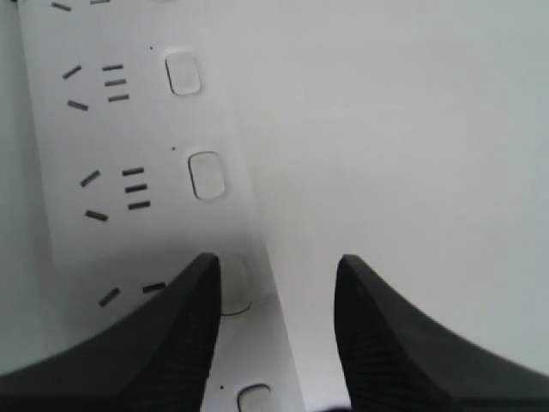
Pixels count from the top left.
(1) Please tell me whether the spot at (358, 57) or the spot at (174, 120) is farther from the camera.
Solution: the spot at (358, 57)
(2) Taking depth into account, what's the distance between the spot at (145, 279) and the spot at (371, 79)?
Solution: 13.9 centimeters
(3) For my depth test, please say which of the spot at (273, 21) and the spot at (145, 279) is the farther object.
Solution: the spot at (273, 21)
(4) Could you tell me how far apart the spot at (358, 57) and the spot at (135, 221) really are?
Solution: 13.3 centimeters
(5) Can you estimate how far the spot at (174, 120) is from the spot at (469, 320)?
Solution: 15.0 centimeters
